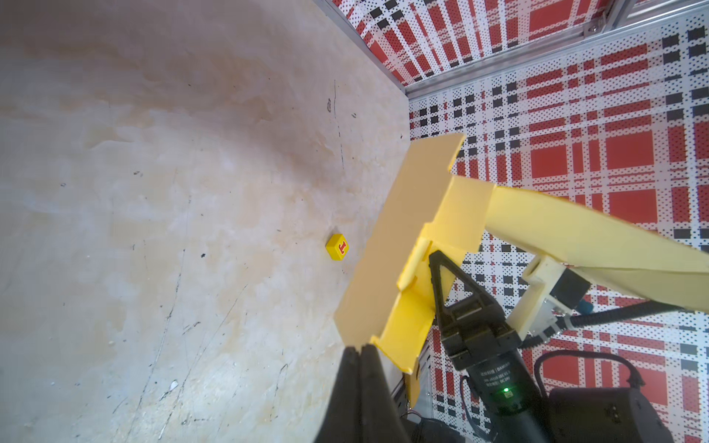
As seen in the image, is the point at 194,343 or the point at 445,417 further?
the point at 445,417

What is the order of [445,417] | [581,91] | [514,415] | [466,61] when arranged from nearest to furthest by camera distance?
[514,415]
[581,91]
[466,61]
[445,417]

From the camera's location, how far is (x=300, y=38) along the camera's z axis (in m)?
0.37

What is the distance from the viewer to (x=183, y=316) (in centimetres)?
22.8

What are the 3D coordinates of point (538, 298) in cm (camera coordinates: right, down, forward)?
(17.6, 7.3, 24.6)

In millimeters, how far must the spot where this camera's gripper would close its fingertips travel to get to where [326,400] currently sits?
363

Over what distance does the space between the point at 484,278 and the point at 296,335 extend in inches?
22.35

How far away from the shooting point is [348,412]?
64 millimetres

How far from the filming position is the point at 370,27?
1.799 feet

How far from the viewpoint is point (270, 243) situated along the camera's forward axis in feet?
1.02

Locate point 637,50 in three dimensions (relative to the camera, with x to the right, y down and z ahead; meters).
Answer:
(0.590, -0.334, 0.530)

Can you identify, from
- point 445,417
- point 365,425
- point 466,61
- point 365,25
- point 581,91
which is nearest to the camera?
point 365,425

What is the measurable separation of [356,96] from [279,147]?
239mm

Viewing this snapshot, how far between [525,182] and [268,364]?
683 millimetres

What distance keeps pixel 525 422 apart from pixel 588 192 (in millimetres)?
562

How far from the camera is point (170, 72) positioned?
8.95 inches

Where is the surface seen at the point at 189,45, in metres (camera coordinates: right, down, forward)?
(-0.165, -0.157, 0.242)

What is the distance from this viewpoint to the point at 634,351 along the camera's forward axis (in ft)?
1.78

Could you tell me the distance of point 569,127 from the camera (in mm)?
593

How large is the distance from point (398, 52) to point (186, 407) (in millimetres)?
720

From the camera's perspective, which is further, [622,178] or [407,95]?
[407,95]

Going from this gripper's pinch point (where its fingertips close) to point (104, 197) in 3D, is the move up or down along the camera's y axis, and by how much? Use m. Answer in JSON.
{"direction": "up", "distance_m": 0.066}

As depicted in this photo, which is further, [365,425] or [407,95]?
[407,95]

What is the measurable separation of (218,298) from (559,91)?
2.629 ft

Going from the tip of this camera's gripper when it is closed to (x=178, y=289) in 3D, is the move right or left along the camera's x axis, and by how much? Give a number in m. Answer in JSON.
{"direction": "left", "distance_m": 0.163}

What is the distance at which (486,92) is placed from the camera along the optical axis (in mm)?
683

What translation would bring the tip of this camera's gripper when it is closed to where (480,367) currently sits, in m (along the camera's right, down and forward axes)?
(0.121, 0.088, 0.154)
